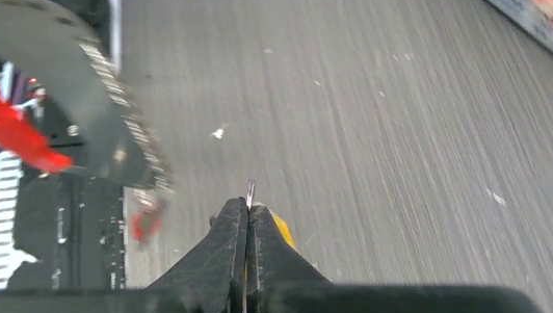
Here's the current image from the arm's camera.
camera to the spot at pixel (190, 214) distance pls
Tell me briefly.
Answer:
17.0 inches.
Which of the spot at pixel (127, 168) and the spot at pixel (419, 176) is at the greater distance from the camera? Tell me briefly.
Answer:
The spot at pixel (419, 176) is more distant.
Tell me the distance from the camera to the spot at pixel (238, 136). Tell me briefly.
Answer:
That's 18.6 inches.
